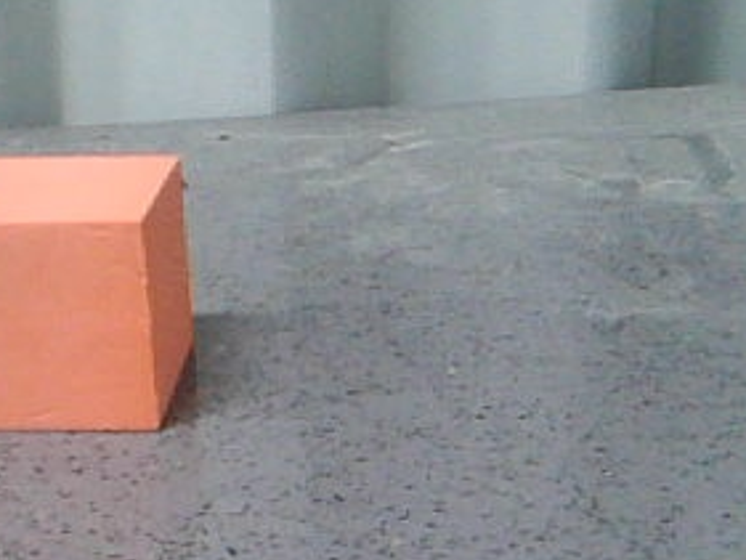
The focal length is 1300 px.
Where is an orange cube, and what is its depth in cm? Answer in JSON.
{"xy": [54, 272], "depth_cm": 33.2}
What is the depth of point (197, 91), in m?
0.658
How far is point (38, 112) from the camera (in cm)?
67.2
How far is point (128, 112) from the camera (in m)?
0.668
